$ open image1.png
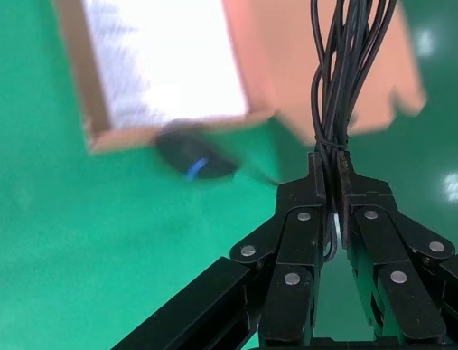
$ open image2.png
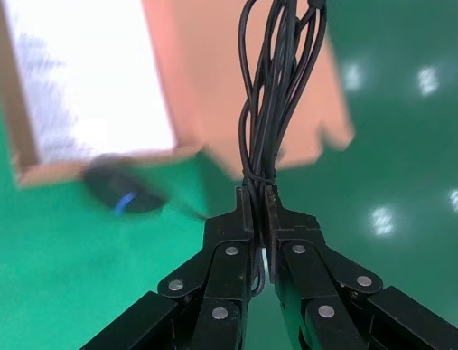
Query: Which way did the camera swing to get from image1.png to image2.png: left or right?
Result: Right
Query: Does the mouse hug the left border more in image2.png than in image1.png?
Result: Yes
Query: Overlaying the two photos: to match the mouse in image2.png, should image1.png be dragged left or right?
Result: Left
